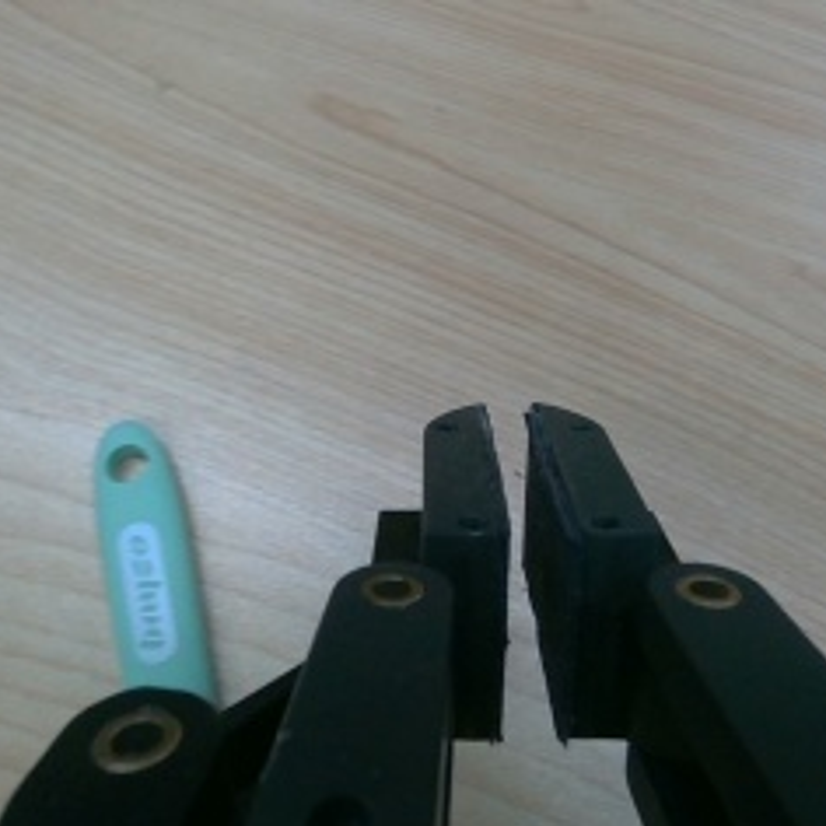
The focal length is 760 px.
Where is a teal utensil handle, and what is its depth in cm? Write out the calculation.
Location: (152, 586)
Endpoints: (106, 572), (193, 557)
Size in the image = √((193 - 106)² + (572 - 557)²) = 88 px
Actual size ≈ 1.5 cm
Depth = focal length · actual size / size in the image = 760 · 1.5 / 88 = 13.0 cm
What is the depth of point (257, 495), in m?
0.14
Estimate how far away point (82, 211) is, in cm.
16.3
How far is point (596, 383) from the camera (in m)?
0.16
